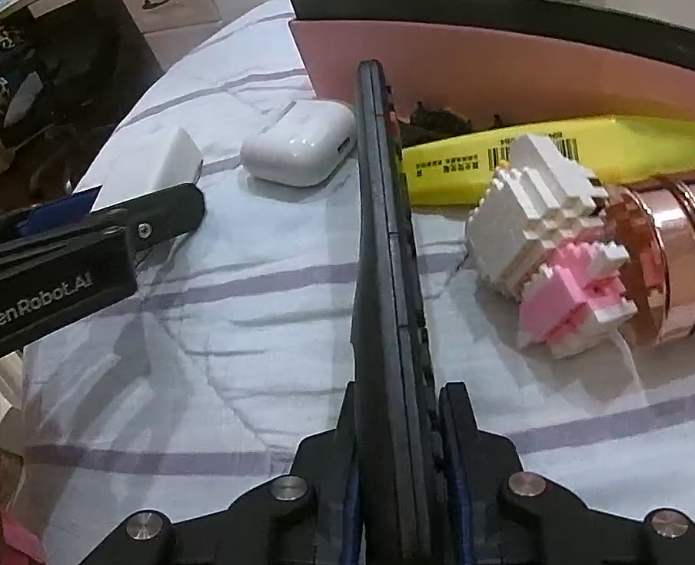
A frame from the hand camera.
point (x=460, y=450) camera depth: 8.5 cm
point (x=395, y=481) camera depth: 7.6 cm
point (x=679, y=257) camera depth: 8.9 cm
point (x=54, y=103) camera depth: 126.5 cm
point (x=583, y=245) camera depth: 10.0 cm
